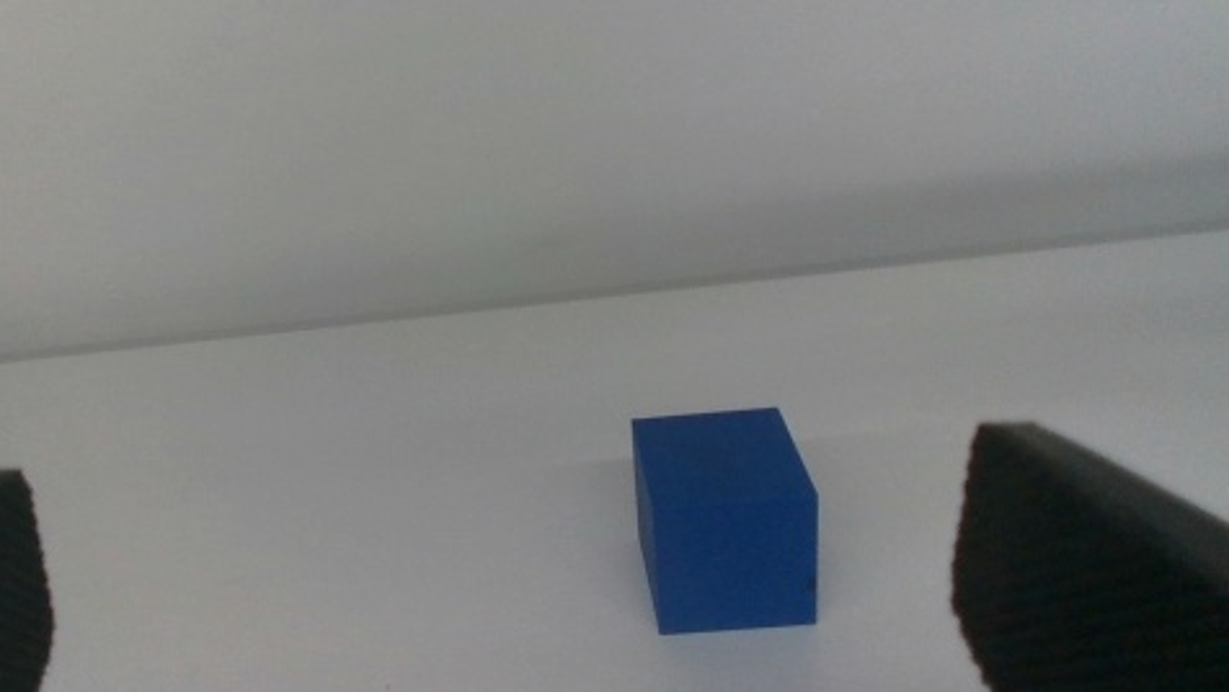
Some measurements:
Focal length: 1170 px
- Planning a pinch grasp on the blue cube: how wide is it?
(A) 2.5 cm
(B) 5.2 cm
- B
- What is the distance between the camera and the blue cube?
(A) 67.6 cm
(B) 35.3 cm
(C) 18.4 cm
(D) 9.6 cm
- B
